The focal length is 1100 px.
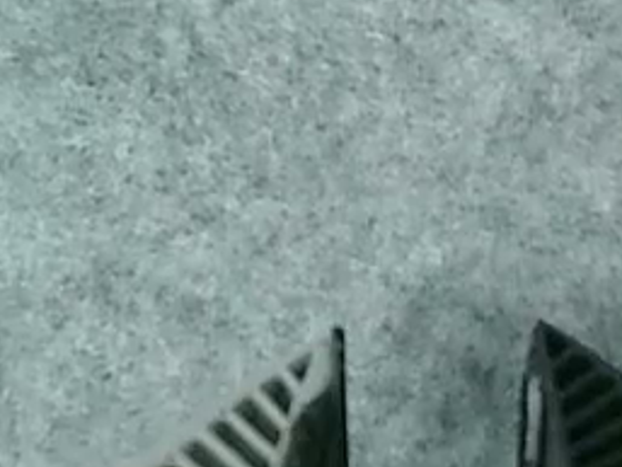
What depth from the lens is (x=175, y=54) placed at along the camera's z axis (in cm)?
15.2

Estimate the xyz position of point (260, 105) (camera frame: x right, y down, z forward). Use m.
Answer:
(-0.007, -0.018, 0.152)

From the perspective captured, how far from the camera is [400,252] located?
15.1 cm

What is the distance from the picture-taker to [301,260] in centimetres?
15.2

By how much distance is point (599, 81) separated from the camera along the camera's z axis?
0.15m

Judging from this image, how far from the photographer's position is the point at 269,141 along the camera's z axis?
0.15m

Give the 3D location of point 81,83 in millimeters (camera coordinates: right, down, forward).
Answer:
(-31, -20, 154)

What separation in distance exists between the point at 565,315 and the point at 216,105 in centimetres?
5.6

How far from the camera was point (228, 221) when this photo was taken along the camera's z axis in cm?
15.3

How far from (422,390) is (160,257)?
0.131 feet

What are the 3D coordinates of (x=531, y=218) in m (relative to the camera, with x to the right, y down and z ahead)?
(0.030, -0.002, 0.149)

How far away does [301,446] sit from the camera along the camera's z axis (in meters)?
0.11

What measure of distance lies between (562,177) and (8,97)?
0.249 ft

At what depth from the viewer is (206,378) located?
154 mm

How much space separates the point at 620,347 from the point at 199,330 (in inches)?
2.27

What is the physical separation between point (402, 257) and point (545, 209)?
0.02 metres

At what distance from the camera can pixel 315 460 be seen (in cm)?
11.4
